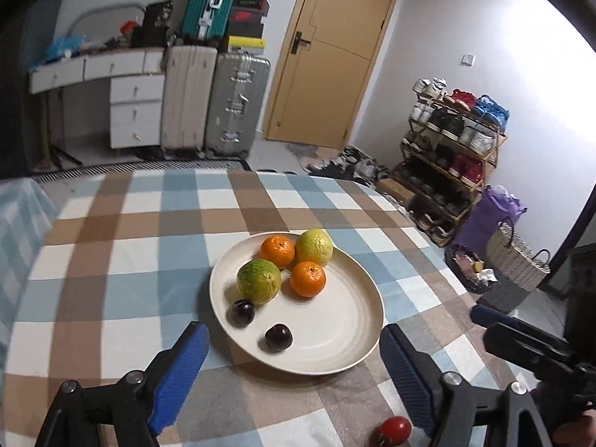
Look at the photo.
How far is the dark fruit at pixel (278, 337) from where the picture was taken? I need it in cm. 22.6 centimeters
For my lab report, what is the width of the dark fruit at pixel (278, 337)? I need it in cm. 2.5 centimeters
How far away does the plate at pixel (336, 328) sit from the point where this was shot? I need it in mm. 275 millimeters
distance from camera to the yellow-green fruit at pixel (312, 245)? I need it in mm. 305 millimeters
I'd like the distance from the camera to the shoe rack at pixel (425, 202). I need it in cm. 157.4 centimeters
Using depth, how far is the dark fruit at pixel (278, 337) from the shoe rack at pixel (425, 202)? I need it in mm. 1693 millimeters
